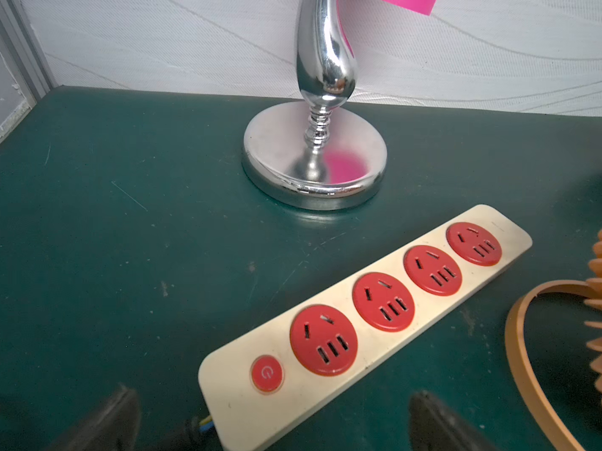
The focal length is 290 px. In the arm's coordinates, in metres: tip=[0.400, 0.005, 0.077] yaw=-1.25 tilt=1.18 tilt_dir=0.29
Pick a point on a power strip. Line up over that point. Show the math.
Power strip: pixel (279, 372)
Spot straight below the gripper: (269, 430)
Gap right in the picture: about 0.004 m
Gap up in the picture: about 0.023 m
Picture right, in the arm's axes = (cos(yaw), sin(yaw)) = (cos(-1.25), sin(-1.25)) = (0.315, -0.949)
Picture up, in the arm's axes = (-sin(yaw), cos(yaw)) = (0.949, 0.315)
Move = gap right * picture right + gap up * picture up = 0.004 * (0.315, -0.949) + 0.023 * (0.949, 0.315) = (0.023, 0.003) m
Target = tip + move = (0.400, 0.005) + (0.023, 0.003) = (0.423, 0.008) m
Distance to move = sqrt(0.023^2 + 0.003^2) = 0.023 m
Lined up already (within 0.02 m)? 0.023 >= 0.02, so no
